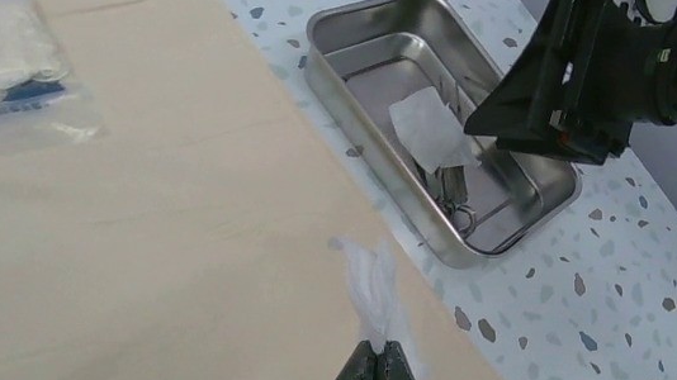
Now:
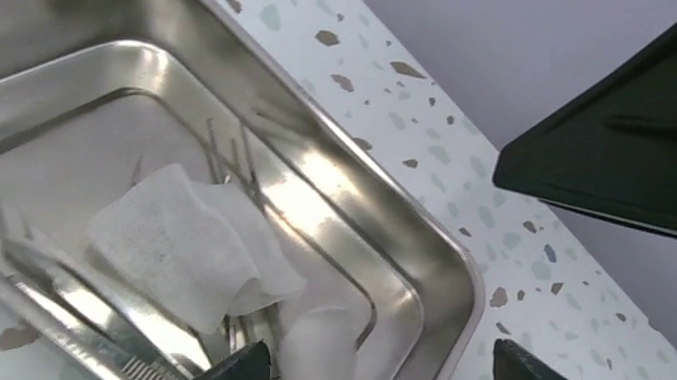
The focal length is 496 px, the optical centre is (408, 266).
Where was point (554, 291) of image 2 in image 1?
[640, 225]
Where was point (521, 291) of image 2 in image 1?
[613, 217]
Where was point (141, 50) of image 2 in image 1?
[412, 38]
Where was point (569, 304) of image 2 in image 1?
[651, 237]
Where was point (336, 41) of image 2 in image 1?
[515, 44]
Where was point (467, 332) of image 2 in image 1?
[565, 203]
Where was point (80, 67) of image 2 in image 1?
[384, 43]
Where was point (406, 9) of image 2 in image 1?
hidden
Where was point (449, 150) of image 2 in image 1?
hidden
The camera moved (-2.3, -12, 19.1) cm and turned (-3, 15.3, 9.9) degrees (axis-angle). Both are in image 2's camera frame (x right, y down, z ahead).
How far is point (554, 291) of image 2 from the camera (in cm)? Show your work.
In image 1: (640, 225)
Lens distortion: small
With the camera's turn undone = (640, 225) rotated by (3, -15.3, -9.9) degrees = (483, 177)
Parallax in y = 177 − 291 = -114 px
Pixels from centre = 177 − 266 = -89 px
Depth = (focal length × move down − pixels from centre × move ahead) ÷ parallax = (496 × (-12) − (-89) × 19.1) ÷ (-114) = (-5952 − (-1699.9)) ÷ (-114) = -4252.1 ÷ (-114) = 37.3 cm
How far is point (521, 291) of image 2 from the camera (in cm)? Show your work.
In image 1: (613, 217)
Lens distortion: small
With the camera's turn undone = (613, 217) rotated by (3, -15.3, -9.9) degrees = (459, 173)
Parallax in y = 173 − 291 = -118 px
Pixels from centre = 173 − 266 = -93 px
Depth = (focal length × move down − pixels from centre × move ahead) ÷ parallax = (496 × (-12) − (-93) × 19.1) ÷ (-118) = (-5952 − (-1776.3)) ÷ (-118) = -4175.7 ÷ (-118) = 35.4 cm
